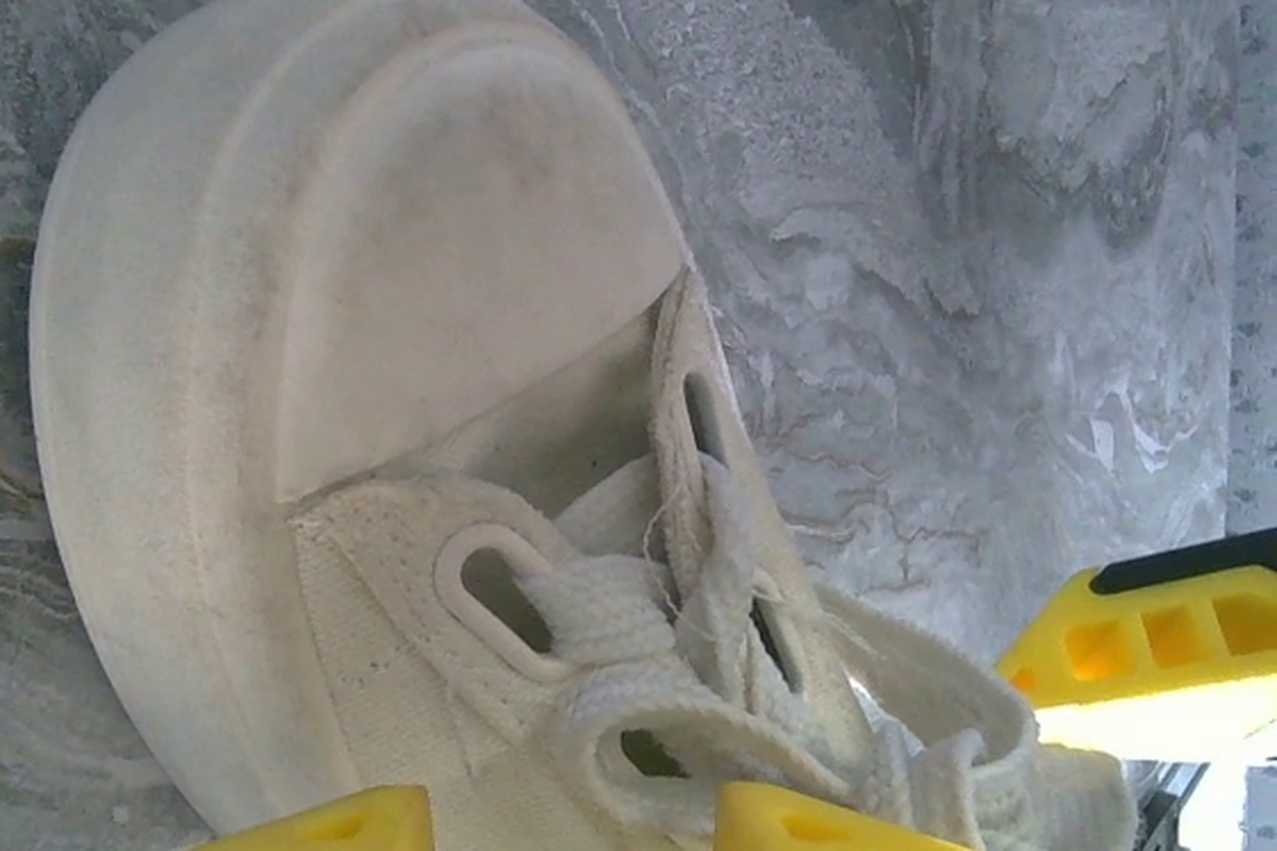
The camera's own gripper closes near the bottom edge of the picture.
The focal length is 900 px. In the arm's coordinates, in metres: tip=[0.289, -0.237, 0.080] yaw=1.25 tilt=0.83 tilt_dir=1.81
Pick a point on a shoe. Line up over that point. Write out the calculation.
Shoe: at (408, 497)
Going straight down, the gripper lands at: (451, 778)
Gap right in the picture ~ -0.007 m
Gap up in the picture ~ 0.034 m
Picture right, in the arm's axes = (cos(yaw), sin(yaw)) = (cos(1.25), sin(1.25)) = (0.315, 0.949)
Picture up, in the arm's axes = (-sin(yaw), cos(yaw)) = (-0.949, 0.315)
Move = gap right * picture right + gap up * picture up = -0.007 * (0.315, 0.949) + 0.034 * (-0.949, 0.315) = (-0.034, 0.004) m
New position = tip + move = (0.289, -0.237) + (-0.034, 0.004) = (0.255, -0.233) m
Length of the move = sqrt((-0.034)**2 + 0.004**2) = 0.034 m
Lined up before the move (within 0.02 m)? 0.034 >= 0.02, so no
